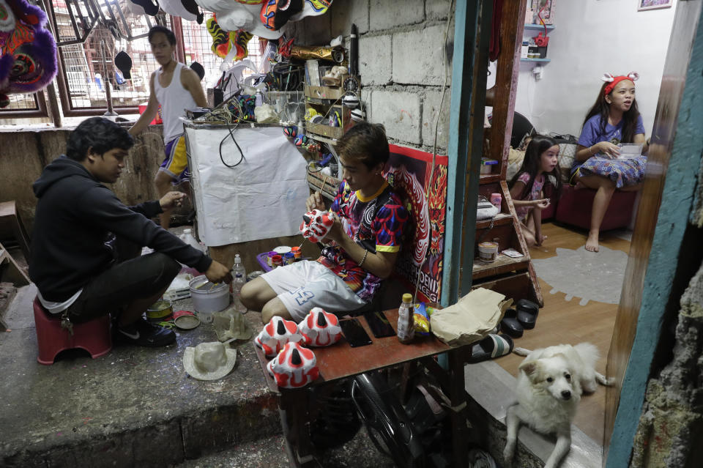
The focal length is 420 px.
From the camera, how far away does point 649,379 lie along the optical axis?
3.86 feet

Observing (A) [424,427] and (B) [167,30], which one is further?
(B) [167,30]

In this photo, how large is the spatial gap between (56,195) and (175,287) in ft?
5.00

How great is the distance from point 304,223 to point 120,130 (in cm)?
127

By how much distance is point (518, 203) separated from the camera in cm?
399

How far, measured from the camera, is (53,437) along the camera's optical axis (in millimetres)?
2025

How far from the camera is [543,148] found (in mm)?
4074

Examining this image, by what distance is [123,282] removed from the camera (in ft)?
8.29

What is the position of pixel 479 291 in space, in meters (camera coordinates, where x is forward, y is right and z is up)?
(2.00, 0.60, -0.27)

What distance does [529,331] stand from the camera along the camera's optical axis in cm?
289

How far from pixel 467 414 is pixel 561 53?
214 inches

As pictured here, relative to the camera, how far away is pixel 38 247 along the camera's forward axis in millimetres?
2412

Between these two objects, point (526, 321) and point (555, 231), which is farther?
point (555, 231)

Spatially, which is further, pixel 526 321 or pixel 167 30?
pixel 167 30

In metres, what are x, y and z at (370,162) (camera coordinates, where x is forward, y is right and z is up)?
(2.27, 0.10, 0.38)

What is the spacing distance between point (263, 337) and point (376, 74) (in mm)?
1763

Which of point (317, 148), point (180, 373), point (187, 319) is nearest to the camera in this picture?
point (180, 373)

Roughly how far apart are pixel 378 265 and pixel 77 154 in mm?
1860

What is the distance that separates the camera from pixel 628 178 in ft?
14.5

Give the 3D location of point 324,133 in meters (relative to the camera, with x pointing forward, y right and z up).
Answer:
(3.23, -0.21, 0.76)

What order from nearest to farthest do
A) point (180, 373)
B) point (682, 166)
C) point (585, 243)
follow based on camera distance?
point (682, 166) < point (180, 373) < point (585, 243)

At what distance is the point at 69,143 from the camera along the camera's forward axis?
2.48 meters

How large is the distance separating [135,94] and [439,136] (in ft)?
20.9
